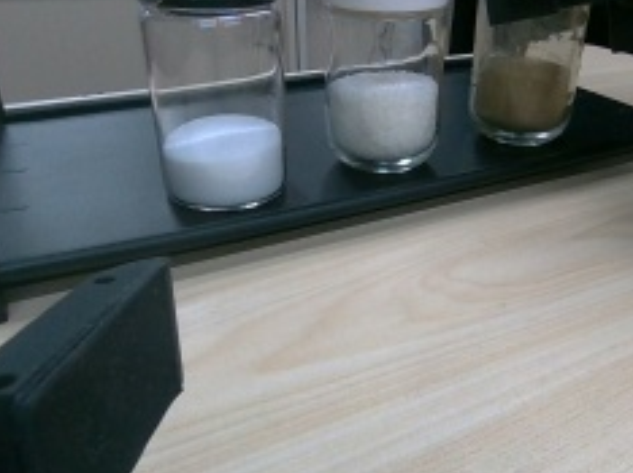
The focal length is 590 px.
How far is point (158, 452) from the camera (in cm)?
16.0
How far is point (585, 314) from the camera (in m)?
0.22
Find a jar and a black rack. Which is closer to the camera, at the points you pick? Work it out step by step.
Jar: pixel (209, 28), depth ≈ 22.2 cm
Black rack: pixel (82, 217), depth ≈ 25.6 cm
Compare the depths: 22.2 < 25.6
Closer to the camera: jar
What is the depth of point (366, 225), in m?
0.28
